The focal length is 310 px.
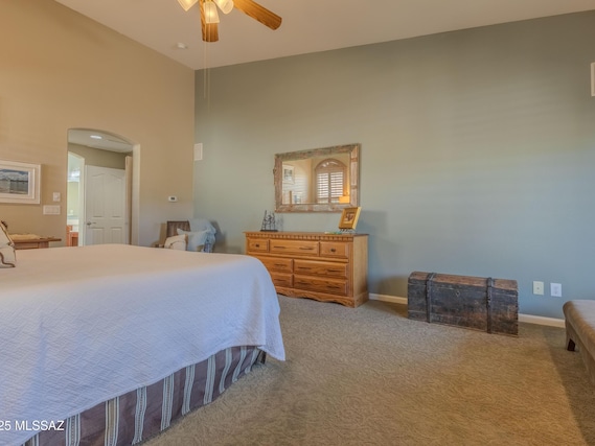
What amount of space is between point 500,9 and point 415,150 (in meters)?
1.51

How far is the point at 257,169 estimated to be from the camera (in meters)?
4.60

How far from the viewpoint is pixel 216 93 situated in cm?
497

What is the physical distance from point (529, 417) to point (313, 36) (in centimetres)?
405

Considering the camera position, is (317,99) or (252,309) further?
(317,99)

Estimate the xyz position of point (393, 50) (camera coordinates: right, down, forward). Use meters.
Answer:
(1.15, -2.05, 3.67)

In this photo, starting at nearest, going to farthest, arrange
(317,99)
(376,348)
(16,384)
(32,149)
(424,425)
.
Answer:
(16,384), (424,425), (376,348), (32,149), (317,99)

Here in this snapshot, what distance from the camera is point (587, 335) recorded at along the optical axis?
1631 mm

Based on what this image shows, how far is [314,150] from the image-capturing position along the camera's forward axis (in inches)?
162

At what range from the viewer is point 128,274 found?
4.40 ft

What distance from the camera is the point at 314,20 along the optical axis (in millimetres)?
3457

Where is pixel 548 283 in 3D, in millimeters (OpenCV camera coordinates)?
(2431, 587, 2940)

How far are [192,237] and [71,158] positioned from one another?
13.3 ft

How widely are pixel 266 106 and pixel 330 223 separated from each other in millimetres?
1976

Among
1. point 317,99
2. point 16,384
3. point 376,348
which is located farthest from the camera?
point 317,99

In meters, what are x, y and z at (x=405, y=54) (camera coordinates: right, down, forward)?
(1.26, -1.97, 3.61)

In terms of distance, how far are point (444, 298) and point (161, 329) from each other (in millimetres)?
2475

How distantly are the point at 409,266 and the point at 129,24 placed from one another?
4.42m

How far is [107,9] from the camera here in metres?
3.56

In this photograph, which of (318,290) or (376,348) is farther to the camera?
(318,290)

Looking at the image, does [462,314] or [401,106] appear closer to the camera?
[462,314]

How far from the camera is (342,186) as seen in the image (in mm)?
3950

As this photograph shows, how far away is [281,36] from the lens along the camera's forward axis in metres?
3.83
